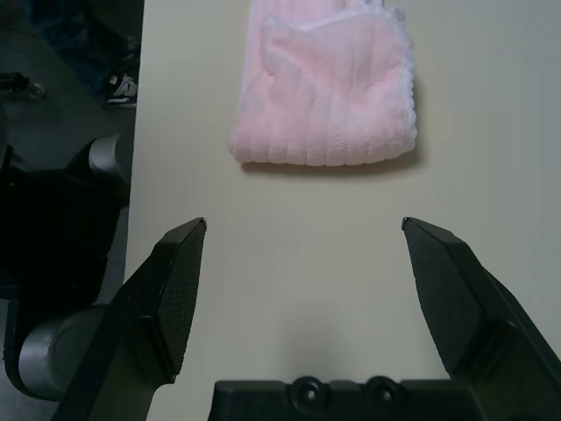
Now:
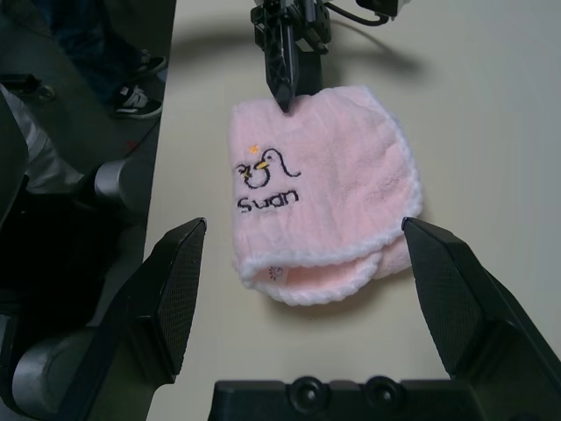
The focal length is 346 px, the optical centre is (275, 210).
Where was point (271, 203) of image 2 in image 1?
moved
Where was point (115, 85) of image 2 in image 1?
[103, 74]
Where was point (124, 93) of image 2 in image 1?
[114, 82]
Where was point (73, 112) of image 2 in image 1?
[64, 108]
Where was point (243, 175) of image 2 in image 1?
moved
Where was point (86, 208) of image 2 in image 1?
[78, 183]
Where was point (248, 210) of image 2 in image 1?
moved
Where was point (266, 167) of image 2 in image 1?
moved
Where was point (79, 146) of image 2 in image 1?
[74, 142]
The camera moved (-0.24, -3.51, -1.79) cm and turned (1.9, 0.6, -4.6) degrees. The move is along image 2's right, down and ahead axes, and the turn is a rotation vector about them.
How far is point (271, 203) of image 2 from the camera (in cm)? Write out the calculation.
In image 1: it moved, so can't triangulate
Depth by eye: about 23.4 cm
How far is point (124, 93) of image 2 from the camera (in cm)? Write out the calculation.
In image 1: (114, 82)
Lens distortion: small
Corrected for the turn = (114, 82) rotated by (-1.9, -0.6, 4.6) degrees = (122, 82)
Disparity in y = 82 - 93 = -11 px
Pixels from centre = 82 - 210 = -128 px
Depth = (focal length * move down - pixels from centre * move ahead) / disparity = (346 * (-3.51) - (-128) * (-1.79)) / (-11) = (-1214.46 - 229.12) / (-11) = -1443.58 / (-11) = 131.2 cm
